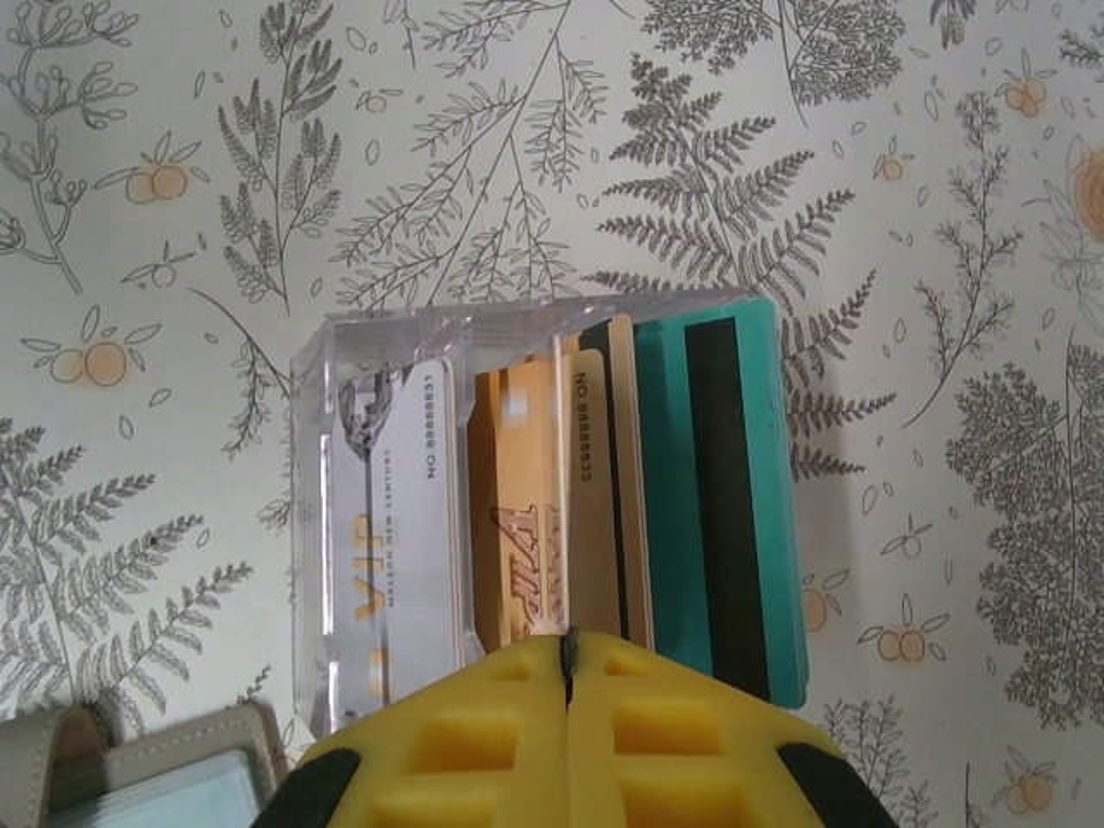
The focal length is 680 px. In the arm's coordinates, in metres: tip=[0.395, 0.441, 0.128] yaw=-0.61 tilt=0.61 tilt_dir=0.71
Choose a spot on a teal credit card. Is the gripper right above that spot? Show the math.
Teal credit card: at (715, 439)
Where the gripper would land: (513, 608)
Error right in the image: about 0.044 m
Error up in the image: about 0.038 m
Image right, in the arm's axes = (cos(yaw), sin(yaw)) = (cos(-0.61), sin(-0.61)) = (0.820, -0.573)
Image up, in the arm's axes = (-sin(yaw), cos(yaw)) = (0.573, 0.820)
Move = error right * image right + error up * image up = 0.044 * (0.820, -0.573) + 0.038 * (0.573, 0.820) = (0.058, 0.006) m
New position = tip + move = (0.395, 0.441) + (0.058, 0.006) = (0.453, 0.447) m
Distance to move = sqrt(0.058^2 + 0.006^2) = 0.058 m
Lined up (within 0.02 m)? 0.058 >= 0.02, so no
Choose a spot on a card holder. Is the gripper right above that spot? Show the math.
Card holder: at (209, 766)
Where the gripper would land: (513, 608)
Error right in the image: about -0.076 m
Error up in the image: about -0.042 m
Image right, in the arm's axes = (cos(yaw), sin(yaw)) = (cos(-0.61), sin(-0.61)) = (0.820, -0.573)
Image up, in the arm's axes = (-sin(yaw), cos(yaw)) = (0.573, 0.820)
Move = error right * image right + error up * image up = -0.076 * (0.820, -0.573) + (-0.042) * (0.573, 0.820) = (-0.086, 0.009) m
New position = tip + move = (0.395, 0.441) + (-0.086, 0.009) = (0.309, 0.450) m
Distance to move = sqrt((-0.086)^2 + 0.009^2) = 0.086 m
Lined up (within 0.02 m)? 0.086 >= 0.02, so no
